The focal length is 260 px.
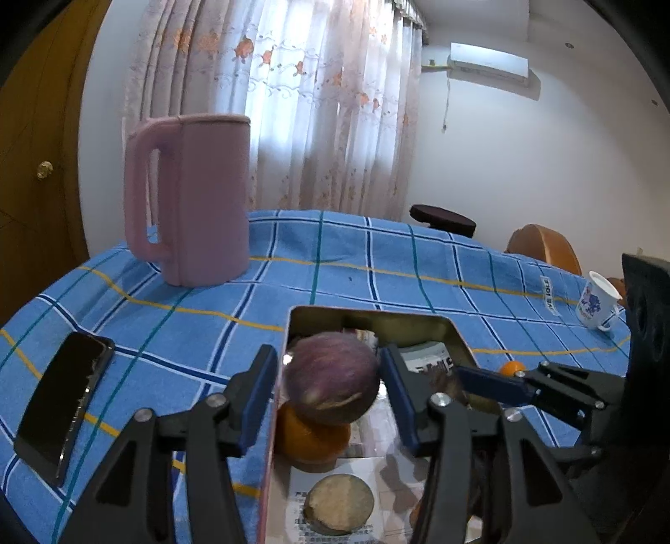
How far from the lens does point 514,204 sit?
6.217ft

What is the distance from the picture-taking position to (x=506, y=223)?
2002mm

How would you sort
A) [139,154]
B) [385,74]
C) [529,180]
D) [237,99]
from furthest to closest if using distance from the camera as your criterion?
[529,180] → [385,74] → [237,99] → [139,154]

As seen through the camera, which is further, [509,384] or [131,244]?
[131,244]

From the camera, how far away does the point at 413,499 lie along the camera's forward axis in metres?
0.11

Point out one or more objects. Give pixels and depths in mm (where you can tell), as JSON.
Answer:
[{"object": "white mug", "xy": [596, 300]}, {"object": "blue checked tablecloth", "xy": [377, 268], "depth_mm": 383}, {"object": "purple passion fruit", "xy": [333, 382], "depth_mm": 103}, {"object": "pink jug", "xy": [197, 200], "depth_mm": 253}, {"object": "metal tray", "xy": [369, 314], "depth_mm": 221}, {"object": "black phone", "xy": [63, 401]}]

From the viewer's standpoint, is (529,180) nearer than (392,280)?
No

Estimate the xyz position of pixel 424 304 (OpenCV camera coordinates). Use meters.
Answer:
(0.130, 0.024, 0.325)

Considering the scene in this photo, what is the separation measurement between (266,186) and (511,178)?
2221 millimetres

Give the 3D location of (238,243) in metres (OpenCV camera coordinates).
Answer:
(-0.118, -0.057, 0.323)

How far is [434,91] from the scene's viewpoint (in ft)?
6.07

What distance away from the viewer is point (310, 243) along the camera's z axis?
400mm

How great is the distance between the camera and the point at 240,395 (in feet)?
0.26

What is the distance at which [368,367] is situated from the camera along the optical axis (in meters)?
0.11

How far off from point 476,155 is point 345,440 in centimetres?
267.2

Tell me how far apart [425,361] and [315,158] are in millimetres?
1311

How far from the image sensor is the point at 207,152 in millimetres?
234

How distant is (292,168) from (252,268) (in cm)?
100.5
